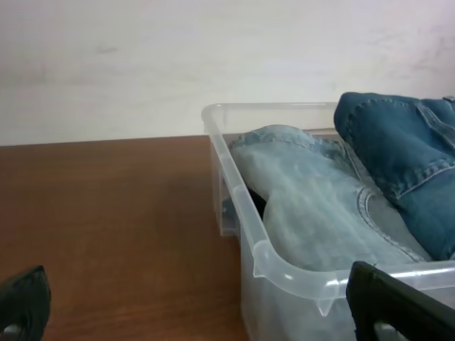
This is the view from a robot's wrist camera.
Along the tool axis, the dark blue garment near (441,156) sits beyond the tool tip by 0.157 meters.
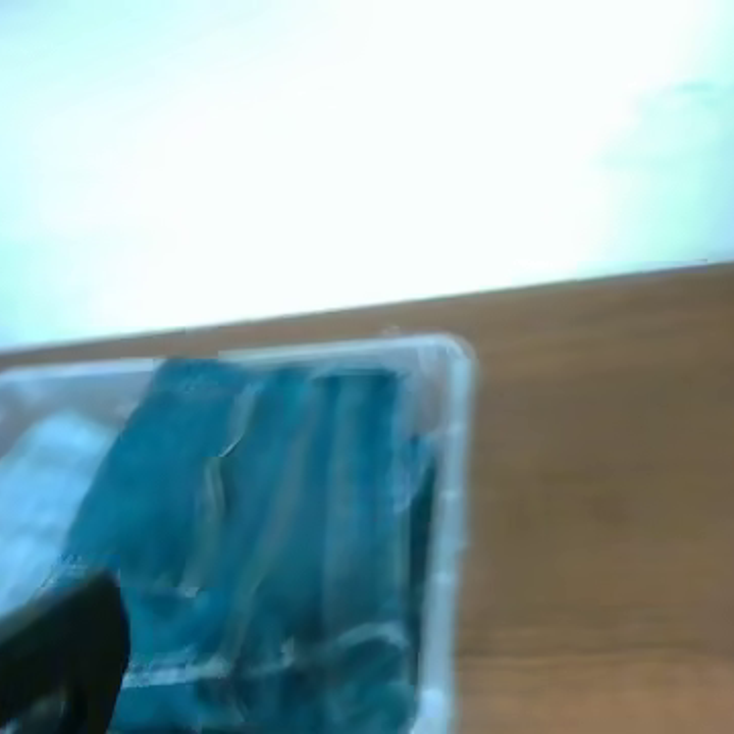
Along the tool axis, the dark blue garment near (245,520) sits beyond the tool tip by 0.241 meters.
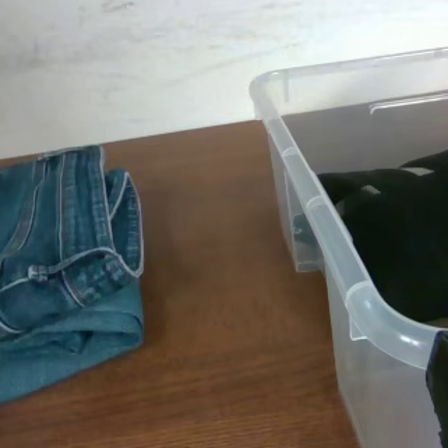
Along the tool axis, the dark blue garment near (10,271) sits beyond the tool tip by 0.181 meters.
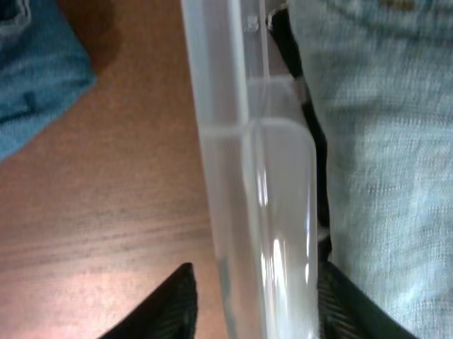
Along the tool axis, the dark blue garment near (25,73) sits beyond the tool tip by 0.081 meters.
